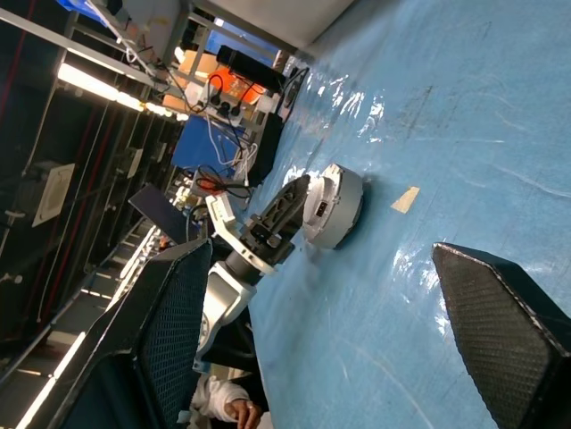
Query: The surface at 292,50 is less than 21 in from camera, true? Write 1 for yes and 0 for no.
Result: 0
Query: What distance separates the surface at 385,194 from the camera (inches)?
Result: 13.6 in.
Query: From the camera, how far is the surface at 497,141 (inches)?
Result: 9.3 in.
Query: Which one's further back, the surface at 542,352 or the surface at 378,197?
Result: The surface at 378,197.
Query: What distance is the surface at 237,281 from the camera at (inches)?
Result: 15.7 in.
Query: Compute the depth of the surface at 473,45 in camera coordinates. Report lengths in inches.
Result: 11.9 in.
